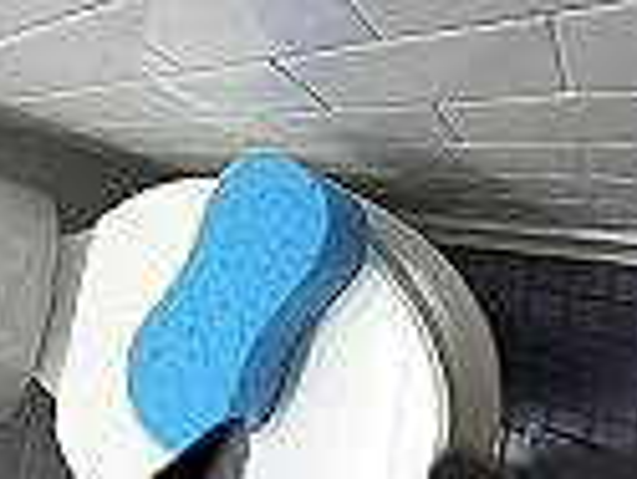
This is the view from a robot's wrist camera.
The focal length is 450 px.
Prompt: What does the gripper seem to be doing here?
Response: It seems to be picking up or placing an item on the toilet, or perhaps wiping it.

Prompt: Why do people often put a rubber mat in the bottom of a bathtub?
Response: It gives their feet a better grip so they are less likely to slip.

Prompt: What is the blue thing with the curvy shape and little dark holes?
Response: It looks like a sponge.

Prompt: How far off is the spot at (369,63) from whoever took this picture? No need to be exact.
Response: Maybe 26 centimetres.

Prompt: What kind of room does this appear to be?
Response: It appears to be a bathroom with tiled walls and a dark tiled floor.

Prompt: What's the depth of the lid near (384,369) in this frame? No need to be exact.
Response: The depth is 31 centimetres.

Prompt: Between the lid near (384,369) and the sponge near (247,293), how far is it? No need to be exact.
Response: approx 11 centimetres

